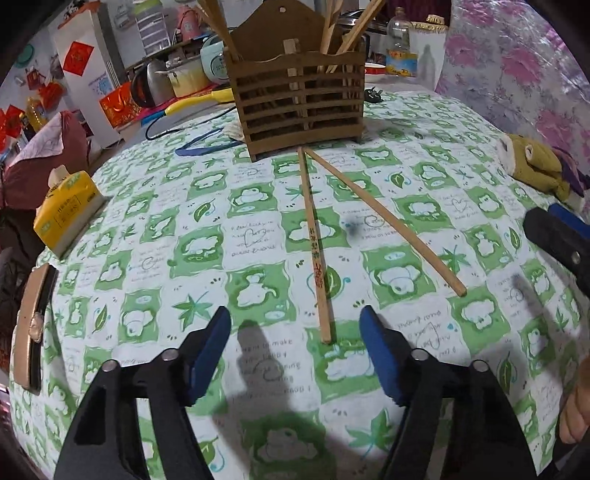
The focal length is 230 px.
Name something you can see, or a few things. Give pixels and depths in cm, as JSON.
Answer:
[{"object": "printed chopstick", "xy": [316, 251], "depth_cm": 15.5}, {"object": "bench", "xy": [424, 122], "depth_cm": 28.6}, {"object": "slatted wooden holder", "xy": [301, 107], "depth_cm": 20.6}]

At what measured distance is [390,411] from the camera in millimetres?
88

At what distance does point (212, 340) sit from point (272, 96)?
0.221 metres

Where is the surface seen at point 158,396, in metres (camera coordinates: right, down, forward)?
(-0.043, 0.045, 0.050)

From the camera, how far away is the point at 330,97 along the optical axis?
0.206m

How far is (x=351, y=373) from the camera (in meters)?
0.105

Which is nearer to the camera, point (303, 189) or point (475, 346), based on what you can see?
point (475, 346)

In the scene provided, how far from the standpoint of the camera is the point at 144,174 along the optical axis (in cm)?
26.5

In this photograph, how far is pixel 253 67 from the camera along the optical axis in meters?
0.161

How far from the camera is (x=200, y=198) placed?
207 mm

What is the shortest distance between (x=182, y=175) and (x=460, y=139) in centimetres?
40.0

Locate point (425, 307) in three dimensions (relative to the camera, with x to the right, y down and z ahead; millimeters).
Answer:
(80, 34, 122)

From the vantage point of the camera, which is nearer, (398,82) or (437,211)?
(437,211)

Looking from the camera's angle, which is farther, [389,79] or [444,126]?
[389,79]

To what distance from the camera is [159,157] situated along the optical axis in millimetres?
296

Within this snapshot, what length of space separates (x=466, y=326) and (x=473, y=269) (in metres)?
0.047

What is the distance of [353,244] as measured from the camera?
0.156 m

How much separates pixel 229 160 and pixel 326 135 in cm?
11.9
